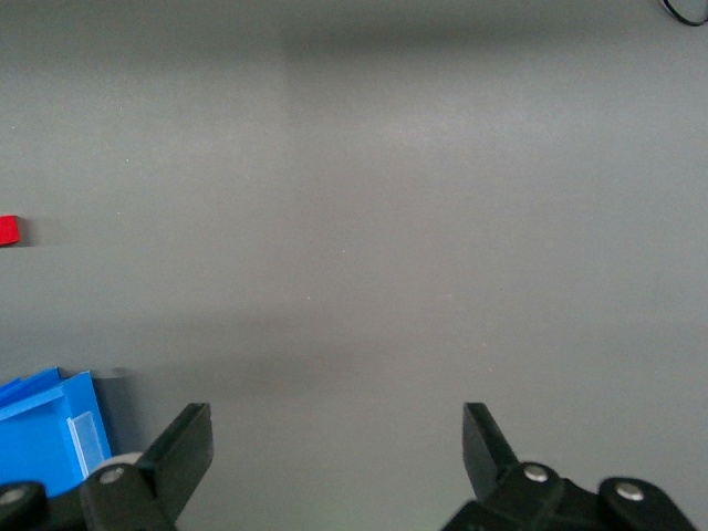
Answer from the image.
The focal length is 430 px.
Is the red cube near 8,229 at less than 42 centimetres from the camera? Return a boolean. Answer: False
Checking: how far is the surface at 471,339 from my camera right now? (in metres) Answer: About 0.585 metres
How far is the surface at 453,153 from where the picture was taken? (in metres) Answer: About 0.541 metres
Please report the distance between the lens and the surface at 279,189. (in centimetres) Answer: About 55.1 centimetres
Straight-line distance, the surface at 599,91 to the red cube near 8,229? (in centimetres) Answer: About 77.4 centimetres
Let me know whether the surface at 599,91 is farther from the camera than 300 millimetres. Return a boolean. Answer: True
